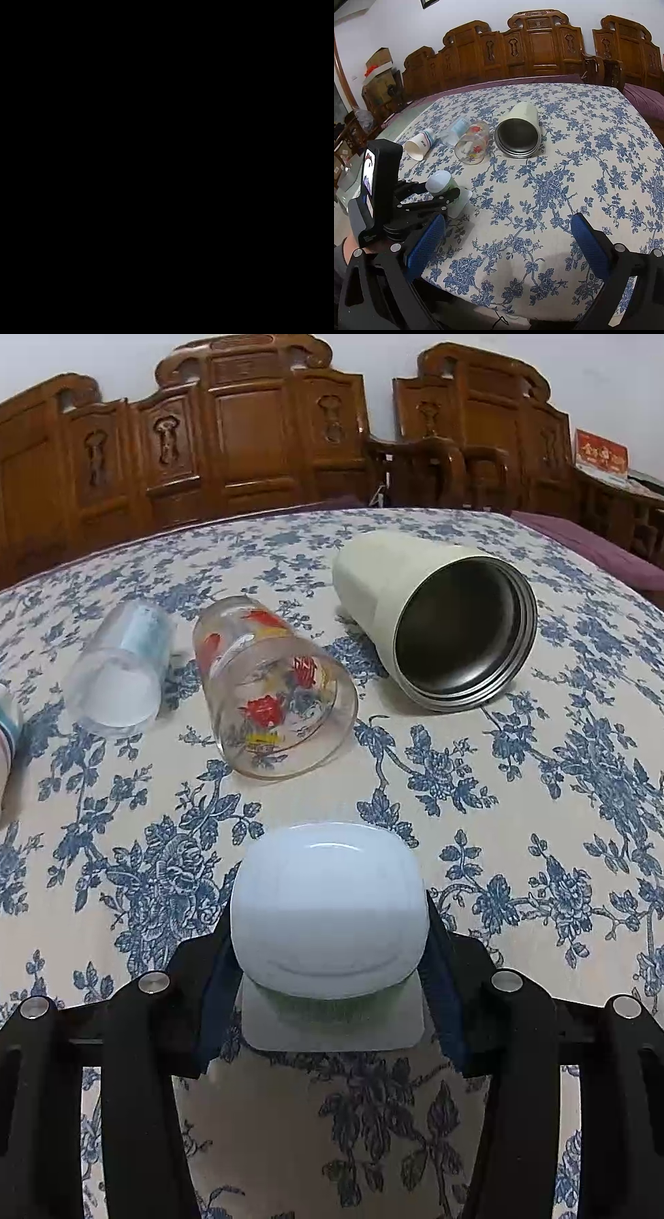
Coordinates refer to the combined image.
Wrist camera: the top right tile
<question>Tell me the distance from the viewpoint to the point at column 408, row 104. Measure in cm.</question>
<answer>164.2 centimetres</answer>
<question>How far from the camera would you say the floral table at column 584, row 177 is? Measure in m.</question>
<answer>0.251 metres</answer>
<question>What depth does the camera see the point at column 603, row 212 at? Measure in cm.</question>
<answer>19.6 centimetres</answer>
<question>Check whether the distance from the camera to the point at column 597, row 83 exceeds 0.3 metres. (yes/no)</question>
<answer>yes</answer>
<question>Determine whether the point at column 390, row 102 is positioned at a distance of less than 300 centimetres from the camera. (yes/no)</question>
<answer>yes</answer>
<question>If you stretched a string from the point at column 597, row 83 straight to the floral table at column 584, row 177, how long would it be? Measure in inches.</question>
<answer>26.0 inches</answer>
